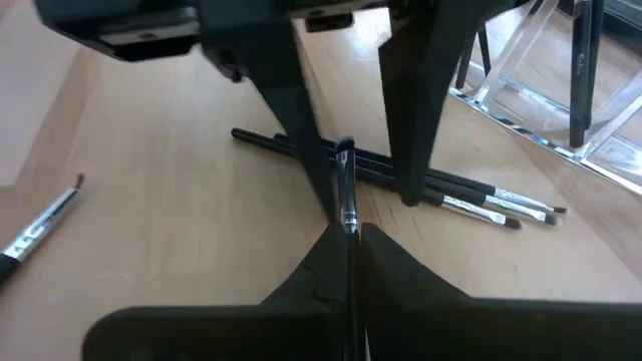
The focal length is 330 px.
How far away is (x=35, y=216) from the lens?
0.381 feet

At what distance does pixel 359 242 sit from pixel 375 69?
0.573 ft

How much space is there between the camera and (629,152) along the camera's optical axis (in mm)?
214

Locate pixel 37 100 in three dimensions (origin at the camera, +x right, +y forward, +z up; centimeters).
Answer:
(-13.6, 15.5, 4.0)

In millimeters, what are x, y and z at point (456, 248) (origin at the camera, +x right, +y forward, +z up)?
(59, 138, -28)

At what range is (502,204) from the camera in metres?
0.16

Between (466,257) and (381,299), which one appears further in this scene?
(466,257)

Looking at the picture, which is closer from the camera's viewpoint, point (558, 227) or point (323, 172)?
point (323, 172)

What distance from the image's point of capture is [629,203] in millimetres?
179

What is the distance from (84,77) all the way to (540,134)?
0.898 ft

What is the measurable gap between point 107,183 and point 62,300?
4.8 centimetres

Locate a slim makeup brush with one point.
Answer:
(345, 196)

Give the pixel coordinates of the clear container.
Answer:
(547, 95)

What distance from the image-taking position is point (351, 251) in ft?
0.29

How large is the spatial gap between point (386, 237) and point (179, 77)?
0.16 metres

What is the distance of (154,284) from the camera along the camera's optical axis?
0.11 meters

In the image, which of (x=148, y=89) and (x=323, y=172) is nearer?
(x=323, y=172)

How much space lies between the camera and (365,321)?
3.37 inches

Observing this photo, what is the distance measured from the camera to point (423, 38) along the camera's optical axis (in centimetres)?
10.8
